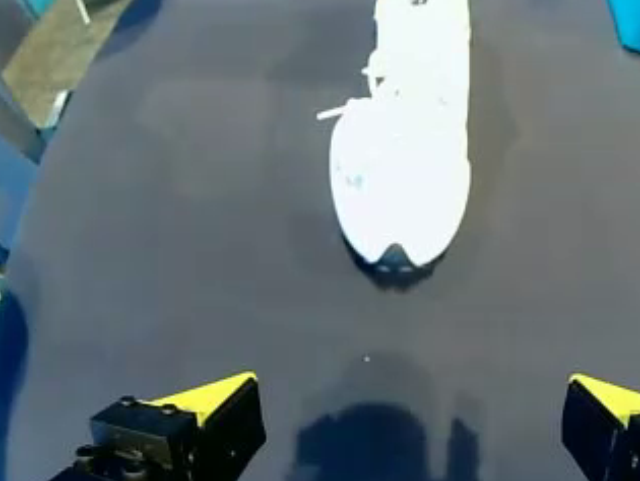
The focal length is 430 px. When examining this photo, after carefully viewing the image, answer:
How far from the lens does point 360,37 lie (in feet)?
1.32

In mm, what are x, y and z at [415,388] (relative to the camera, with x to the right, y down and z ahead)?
(65, 107, 289)

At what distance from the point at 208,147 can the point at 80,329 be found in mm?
207

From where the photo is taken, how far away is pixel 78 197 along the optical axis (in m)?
0.39

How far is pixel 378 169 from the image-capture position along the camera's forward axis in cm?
26.5

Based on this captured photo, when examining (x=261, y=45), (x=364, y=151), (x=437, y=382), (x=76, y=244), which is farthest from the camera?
(x=261, y=45)

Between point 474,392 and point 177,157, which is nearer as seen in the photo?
point 474,392

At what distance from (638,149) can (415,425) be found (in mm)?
327

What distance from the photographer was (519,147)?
0.34 m

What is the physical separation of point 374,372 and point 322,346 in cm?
4.3

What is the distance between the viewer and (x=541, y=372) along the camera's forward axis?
276 millimetres

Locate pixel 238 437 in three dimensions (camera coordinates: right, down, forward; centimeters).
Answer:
(-2.2, 4.7, 9.6)

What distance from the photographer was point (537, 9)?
39.2cm

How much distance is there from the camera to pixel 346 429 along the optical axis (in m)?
0.29

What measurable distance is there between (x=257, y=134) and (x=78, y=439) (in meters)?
0.33

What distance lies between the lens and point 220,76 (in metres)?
0.41

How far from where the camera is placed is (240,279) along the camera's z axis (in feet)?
1.10

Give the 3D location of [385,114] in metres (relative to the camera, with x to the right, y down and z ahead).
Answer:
(0.040, -0.080, 0.262)

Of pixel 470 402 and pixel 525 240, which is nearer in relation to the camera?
pixel 470 402

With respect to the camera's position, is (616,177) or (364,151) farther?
(616,177)

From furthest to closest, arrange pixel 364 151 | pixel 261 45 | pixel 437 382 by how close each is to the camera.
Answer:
pixel 261 45
pixel 437 382
pixel 364 151

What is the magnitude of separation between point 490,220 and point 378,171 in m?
0.12

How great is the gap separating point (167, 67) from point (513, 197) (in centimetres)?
38.3
